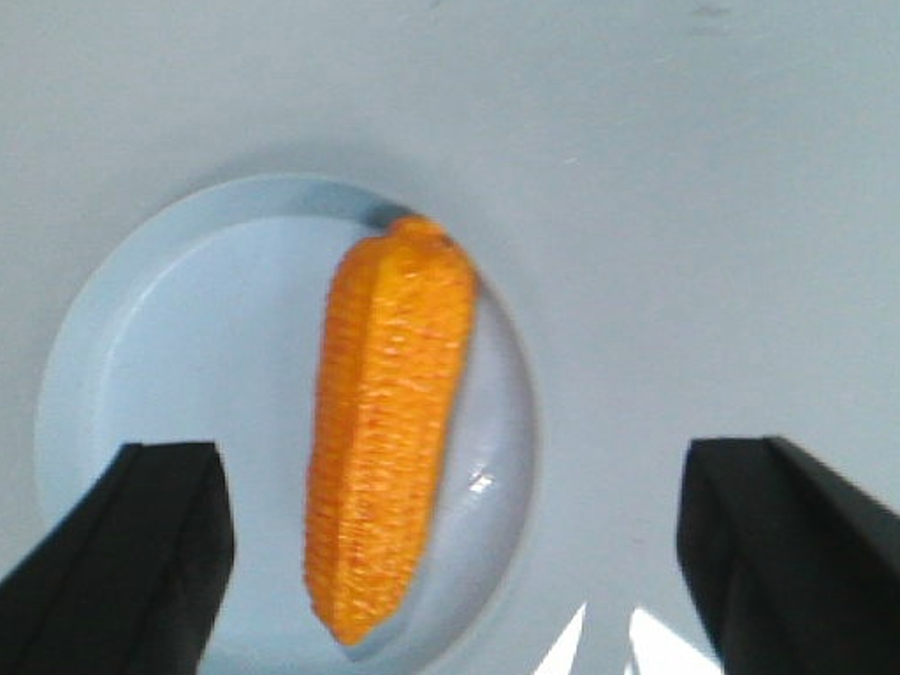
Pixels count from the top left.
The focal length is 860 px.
The estimated width of the corn is 4.2 cm.
The longest side of the corn is approximately 13.6 cm.
